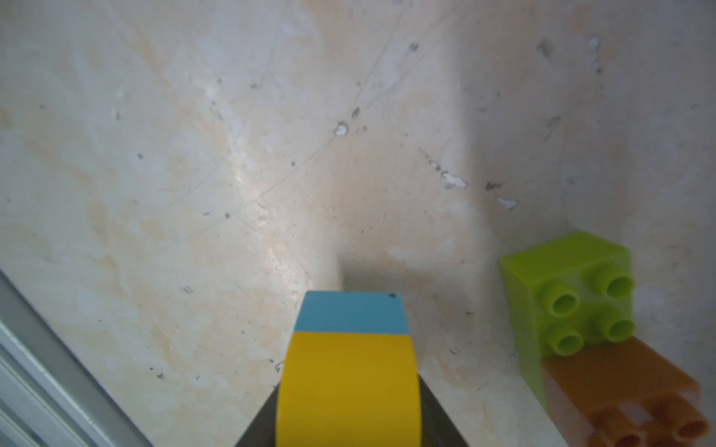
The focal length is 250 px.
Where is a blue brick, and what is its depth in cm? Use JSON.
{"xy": [351, 314], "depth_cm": 7.9}
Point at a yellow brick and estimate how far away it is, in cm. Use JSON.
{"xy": [348, 391], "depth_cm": 6.4}
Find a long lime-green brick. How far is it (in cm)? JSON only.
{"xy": [557, 262], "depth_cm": 8.6}
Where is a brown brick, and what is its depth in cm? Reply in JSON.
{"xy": [620, 372], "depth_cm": 8.1}
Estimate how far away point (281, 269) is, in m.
0.10
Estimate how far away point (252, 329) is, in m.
0.12
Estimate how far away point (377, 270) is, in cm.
10.3
